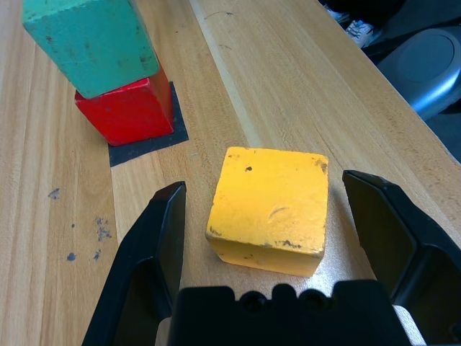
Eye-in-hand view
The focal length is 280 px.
**I'm curious how wide the yellow block is. Answer in centimetres. Answer in a sentence.**
Side to side, the width of the yellow block is about 4.1 cm.

